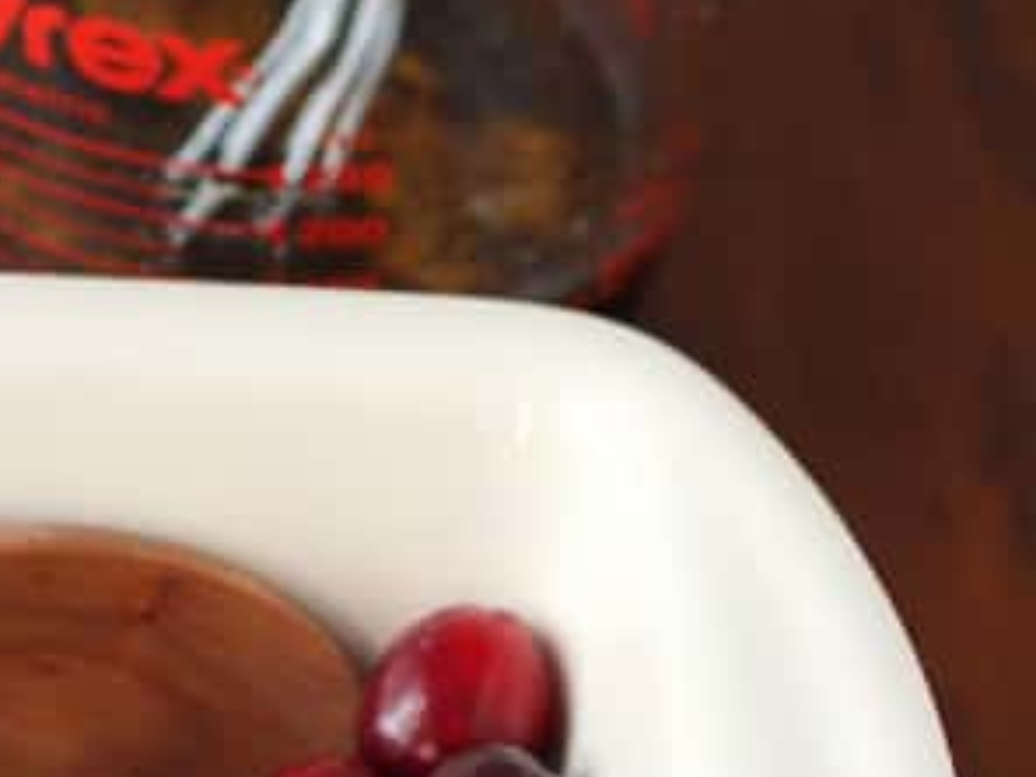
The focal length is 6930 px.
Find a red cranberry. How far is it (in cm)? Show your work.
Pixel: (460, 691)
Edges: (362, 722), (554, 663)
Apparent span = √((554 - 362)² + (722 - 663)²) = 201 px
Actual span ≈ 2.0 cm
Distance = focal length × actual span / apparent span = 6930 × 2.0 / 201 = 69.0 cm
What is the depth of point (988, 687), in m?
0.779
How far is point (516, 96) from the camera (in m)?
0.790
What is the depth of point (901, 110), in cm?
87.2
